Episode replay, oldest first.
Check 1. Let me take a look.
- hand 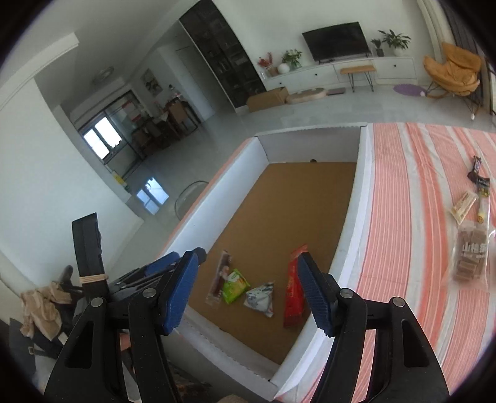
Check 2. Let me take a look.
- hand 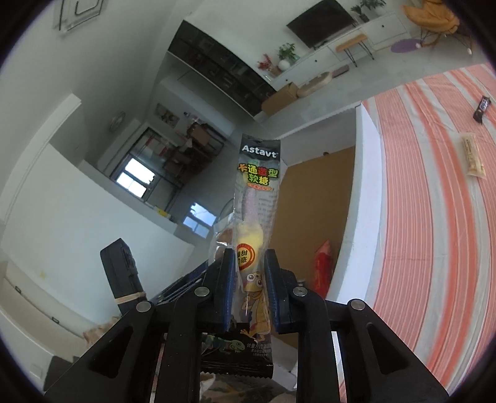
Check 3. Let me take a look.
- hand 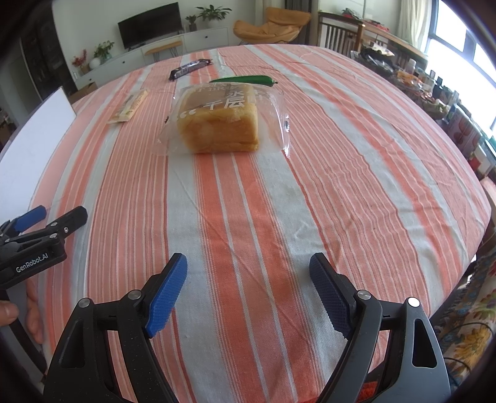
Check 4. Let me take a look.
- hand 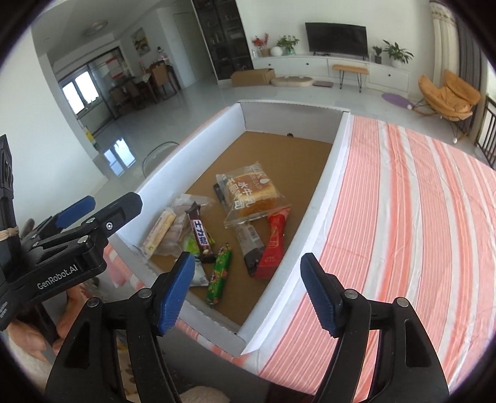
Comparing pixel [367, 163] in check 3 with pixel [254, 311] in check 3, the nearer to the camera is pixel [254, 311] in check 3.
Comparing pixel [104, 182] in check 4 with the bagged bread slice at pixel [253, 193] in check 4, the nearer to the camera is the bagged bread slice at pixel [253, 193] in check 4.
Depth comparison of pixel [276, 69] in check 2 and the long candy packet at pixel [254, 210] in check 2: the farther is pixel [276, 69] in check 2.
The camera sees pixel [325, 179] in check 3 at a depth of 15 cm.
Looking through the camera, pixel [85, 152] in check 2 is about 272 cm away.
